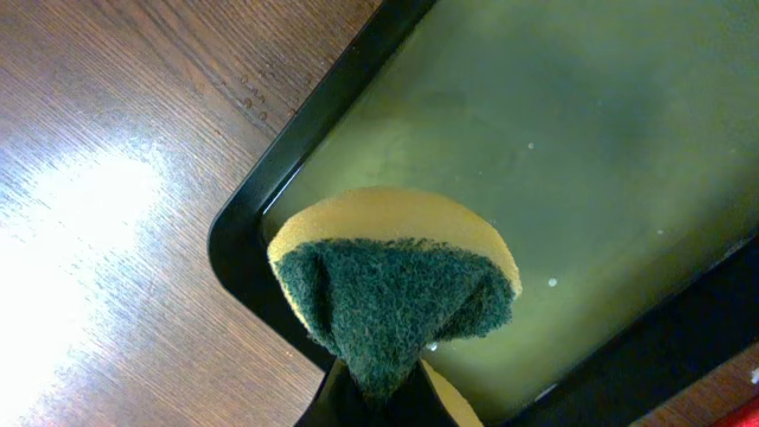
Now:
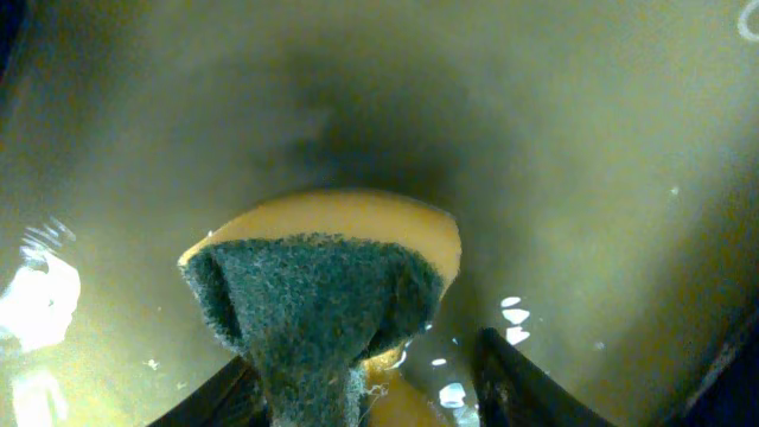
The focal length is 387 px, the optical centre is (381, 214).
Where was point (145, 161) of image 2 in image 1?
[463, 83]
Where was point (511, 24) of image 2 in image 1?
[666, 50]
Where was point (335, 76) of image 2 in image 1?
[569, 60]
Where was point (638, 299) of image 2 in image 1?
[695, 208]
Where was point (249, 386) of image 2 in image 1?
on the gripper
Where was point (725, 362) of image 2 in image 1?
[735, 252]
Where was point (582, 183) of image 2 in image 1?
[681, 138]
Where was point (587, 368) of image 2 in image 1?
[656, 241]
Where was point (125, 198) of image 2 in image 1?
[446, 99]
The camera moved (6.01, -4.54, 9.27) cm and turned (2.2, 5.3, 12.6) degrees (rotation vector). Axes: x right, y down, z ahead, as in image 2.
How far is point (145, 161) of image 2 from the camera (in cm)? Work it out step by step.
Match in image 1: (463, 83)
Lens distortion: small
Without the rotation = (463, 83) rotated by (-2.2, -5.3, -12.6) degrees = (398, 90)
Parallax in x = 398 - 145 = 253 px
Pixels from centre = 398 - 381 = 17 px
Depth = (focal length · move right - pixels from centre · move ahead) / parallax = (387 · 6.01 - 17 · 9.27) / 253 = (2325.87 - 157.59) / 253 = 2168.28 / 253 = 8.6 cm
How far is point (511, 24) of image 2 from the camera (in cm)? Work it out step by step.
Match in image 1: (666, 50)
Lens distortion: small
Without the rotation = (666, 50) rotated by (-2.2, -5.3, -12.6) degrees = (573, 26)
Parallax in x = 573 - 511 = 62 px
Pixels from centre = 573 - 381 = 192 px
Depth = (focal length · move right - pixels from centre · move ahead) / parallax = (387 · 6.01 - 192 · 9.27) / 62 = (2325.87 - 1779.84) / 62 = 546.03 / 62 = 8.8 cm
